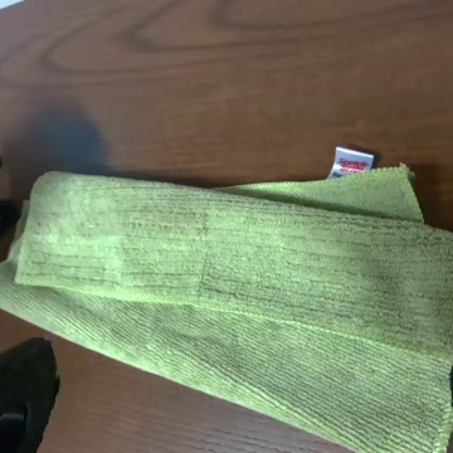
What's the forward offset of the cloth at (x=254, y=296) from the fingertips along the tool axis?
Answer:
approximately 0.10 m
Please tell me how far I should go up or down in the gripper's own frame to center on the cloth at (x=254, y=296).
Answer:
down: 0.05 m
